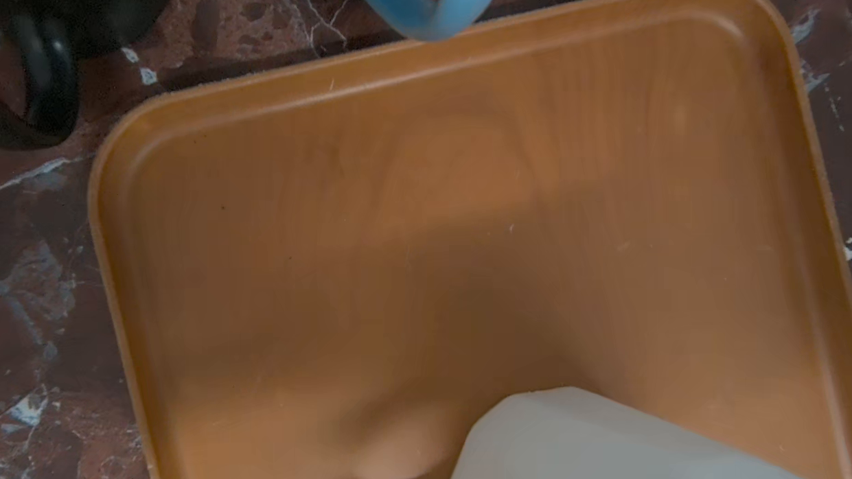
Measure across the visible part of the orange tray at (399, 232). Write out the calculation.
True span: about 27.2 cm
Edge pixels: (148, 444), (848, 277)
Span in the image = sqrt((848 - 148)^2 + (444 - 277)^2) = 720 px
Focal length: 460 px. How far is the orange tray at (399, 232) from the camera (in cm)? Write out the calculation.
Distance from the camera = focal length * true span / span in the image = 460 * 27.2 / 720 = 17.4 cm
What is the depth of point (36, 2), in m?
0.136
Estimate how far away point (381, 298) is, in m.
0.174
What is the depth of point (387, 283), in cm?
17.4
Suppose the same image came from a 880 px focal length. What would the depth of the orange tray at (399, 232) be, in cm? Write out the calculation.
Distance from the camera = focal length * true span / span in the image = 880 * 27.2 / 720 = 33.2 cm
